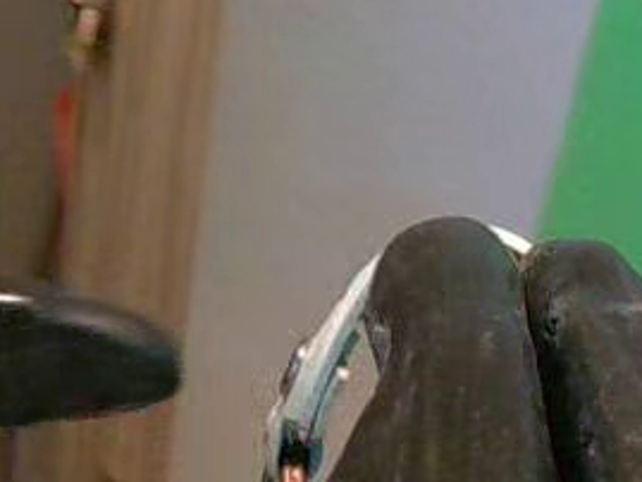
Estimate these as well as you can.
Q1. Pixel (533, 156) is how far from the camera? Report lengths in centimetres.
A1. Close to 42.5 cm.

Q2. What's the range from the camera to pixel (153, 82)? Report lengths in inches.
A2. 38.4 in or so.

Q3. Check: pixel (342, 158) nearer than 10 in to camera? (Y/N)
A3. N.

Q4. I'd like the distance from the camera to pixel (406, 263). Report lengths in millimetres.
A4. Depth: 84 mm.

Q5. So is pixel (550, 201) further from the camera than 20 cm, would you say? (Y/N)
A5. Y.

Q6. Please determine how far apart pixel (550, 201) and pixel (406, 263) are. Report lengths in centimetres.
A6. That's roughly 34.2 cm.

